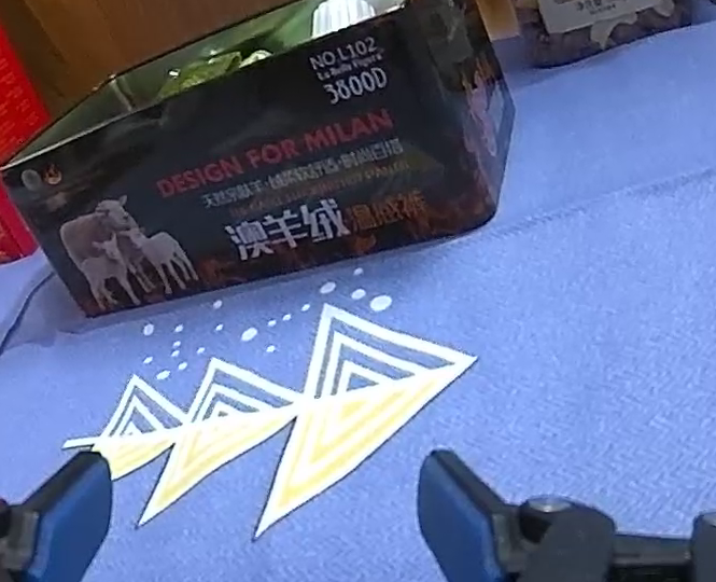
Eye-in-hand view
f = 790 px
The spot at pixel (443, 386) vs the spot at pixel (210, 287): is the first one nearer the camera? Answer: yes
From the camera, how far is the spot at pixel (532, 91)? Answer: roughly 15.0 in
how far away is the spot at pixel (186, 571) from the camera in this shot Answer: roughly 8.0 in
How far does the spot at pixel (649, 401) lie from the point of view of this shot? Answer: roughly 7.4 in
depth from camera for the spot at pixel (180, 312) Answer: roughly 12.5 in
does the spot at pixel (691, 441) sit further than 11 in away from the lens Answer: no
